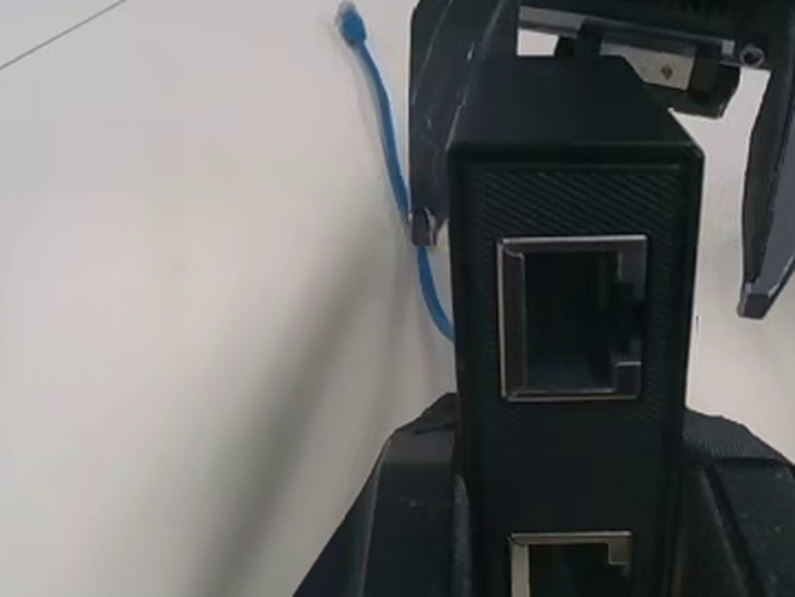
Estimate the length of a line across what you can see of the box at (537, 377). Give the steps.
Physical span ≈ 2.0 cm
Edge pixels: (457, 377), (686, 377)
Span in pixels = 686 - 457 = 229 px
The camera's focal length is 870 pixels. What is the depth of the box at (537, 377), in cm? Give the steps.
Distance from the camera = focal length * physical span / span in pixels = 870 * 2.0 / 229 = 7.6 cm
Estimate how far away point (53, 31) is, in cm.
39.7
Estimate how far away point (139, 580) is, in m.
0.21
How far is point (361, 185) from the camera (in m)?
0.37
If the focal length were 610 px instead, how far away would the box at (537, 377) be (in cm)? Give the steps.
Distance from the camera = focal length * physical span / span in pixels = 610 * 2.0 / 229 = 5.3 cm
